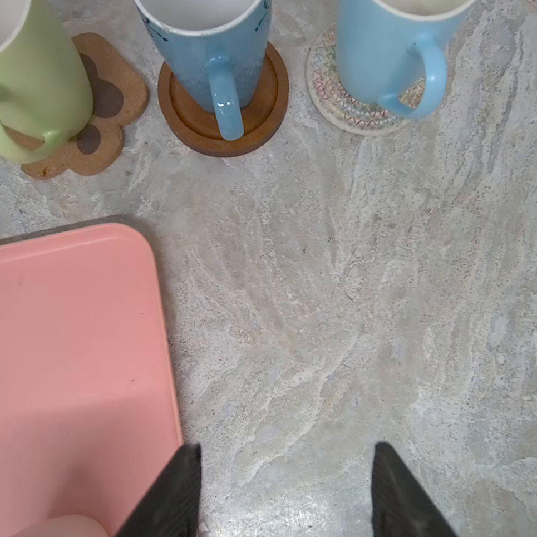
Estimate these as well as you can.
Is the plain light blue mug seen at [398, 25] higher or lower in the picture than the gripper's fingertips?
higher
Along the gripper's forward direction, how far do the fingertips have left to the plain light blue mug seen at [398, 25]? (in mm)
188 millimetres
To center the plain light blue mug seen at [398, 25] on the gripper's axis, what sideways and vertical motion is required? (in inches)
2.9 inches to the right, 3.9 inches up
